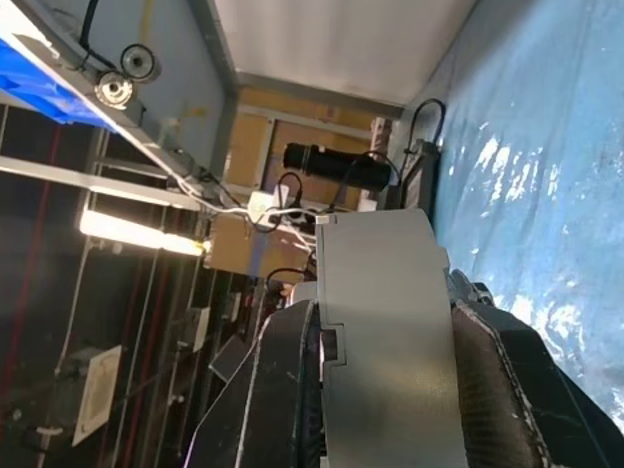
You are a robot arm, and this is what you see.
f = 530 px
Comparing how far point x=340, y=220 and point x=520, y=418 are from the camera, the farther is point x=340, y=220.
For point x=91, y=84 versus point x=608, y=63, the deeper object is point x=91, y=84.
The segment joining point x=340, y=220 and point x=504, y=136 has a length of 0.42 metres.
